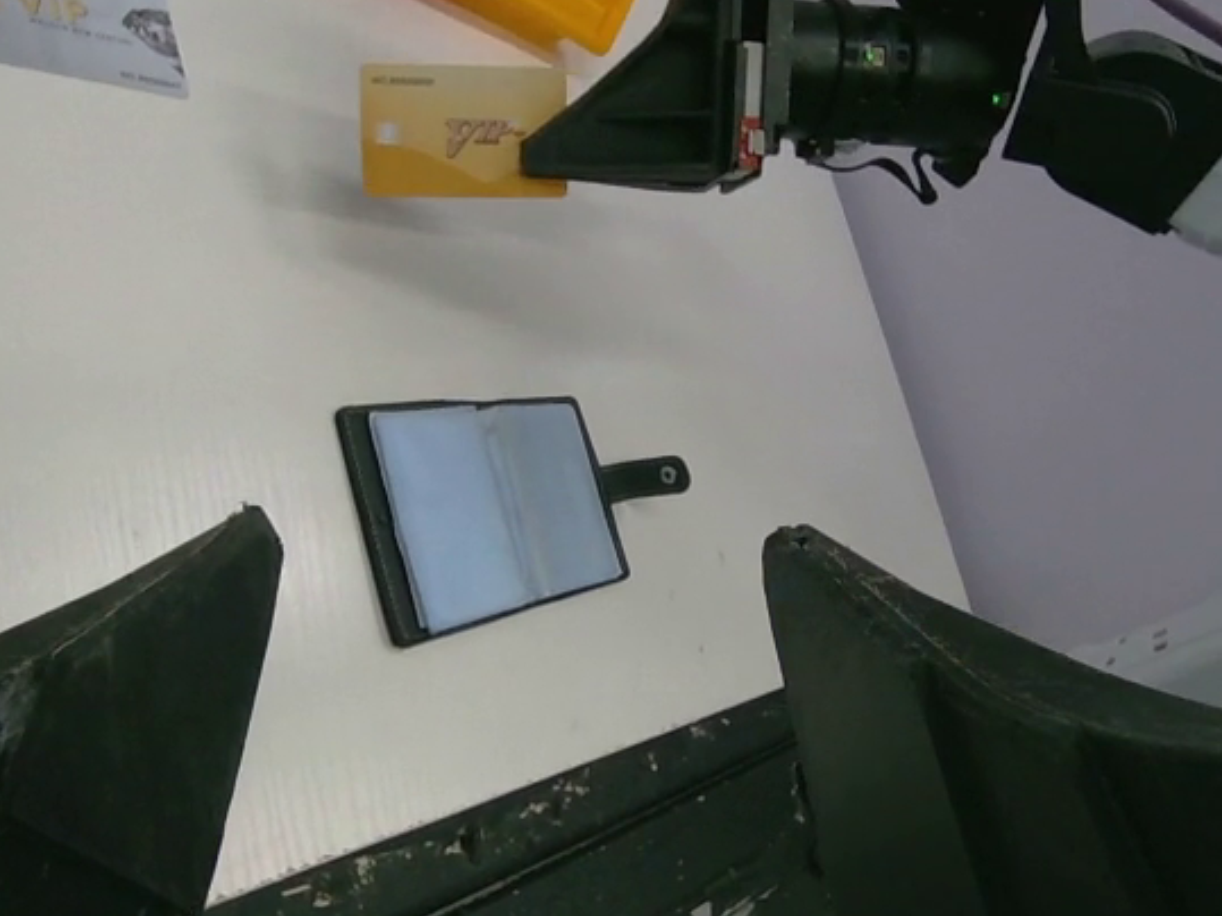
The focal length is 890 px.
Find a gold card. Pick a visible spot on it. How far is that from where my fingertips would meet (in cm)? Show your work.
Where the fingertips would meet: pixel (521, 542), depth ~ 14.9 cm
Gold card: pixel (445, 125), depth ~ 36.6 cm
Forward = object depth - fingertip depth = 36.6 - 14.9 = 21.7 cm
Right of the fingertips ~ -4.1 cm
Down from the fingertips ~ -14.5 cm
Straight-line distance = sqrt(forward**2 + right**2 + down**2) = sqrt(21.7**2 + (-4.1)**2 + (-14.5)**2) = 26.4 cm
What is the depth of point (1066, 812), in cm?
6.1
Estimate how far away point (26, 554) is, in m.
0.275
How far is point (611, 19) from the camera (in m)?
0.579
